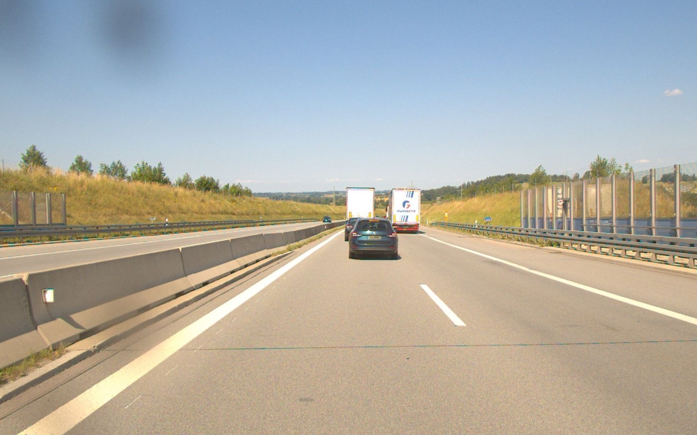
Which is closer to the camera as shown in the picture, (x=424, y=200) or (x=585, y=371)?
(x=585, y=371)

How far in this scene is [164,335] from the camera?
861 centimetres

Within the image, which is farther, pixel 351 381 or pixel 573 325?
pixel 573 325

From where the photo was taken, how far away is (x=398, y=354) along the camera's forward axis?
7.53 m

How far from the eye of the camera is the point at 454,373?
6.70 metres

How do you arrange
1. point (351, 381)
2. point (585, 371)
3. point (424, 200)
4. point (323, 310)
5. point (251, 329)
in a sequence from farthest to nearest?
1. point (424, 200)
2. point (323, 310)
3. point (251, 329)
4. point (585, 371)
5. point (351, 381)

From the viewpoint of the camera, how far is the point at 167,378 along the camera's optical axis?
6356 millimetres

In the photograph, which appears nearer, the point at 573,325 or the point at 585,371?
the point at 585,371

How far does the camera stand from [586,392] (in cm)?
601

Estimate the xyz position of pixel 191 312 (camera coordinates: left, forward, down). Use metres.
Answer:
(2.45, 10.68, 1.41)

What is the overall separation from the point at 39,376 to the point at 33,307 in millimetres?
1120

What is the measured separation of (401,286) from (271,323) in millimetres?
5755

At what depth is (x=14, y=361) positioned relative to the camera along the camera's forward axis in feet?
21.3

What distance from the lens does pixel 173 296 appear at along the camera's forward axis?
11611 mm

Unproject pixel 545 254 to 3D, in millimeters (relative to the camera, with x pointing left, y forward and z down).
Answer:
(-8108, 27585, 1455)

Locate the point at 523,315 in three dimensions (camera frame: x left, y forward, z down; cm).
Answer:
(-276, 1059, 148)

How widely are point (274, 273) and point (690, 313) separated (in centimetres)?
1025

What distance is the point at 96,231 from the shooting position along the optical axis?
4521 cm

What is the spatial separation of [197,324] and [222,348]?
1837 mm

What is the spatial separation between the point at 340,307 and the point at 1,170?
44.5 metres

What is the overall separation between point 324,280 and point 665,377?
10303mm

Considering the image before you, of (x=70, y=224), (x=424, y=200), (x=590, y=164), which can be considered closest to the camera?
(x=70, y=224)

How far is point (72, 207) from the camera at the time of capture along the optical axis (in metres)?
52.3
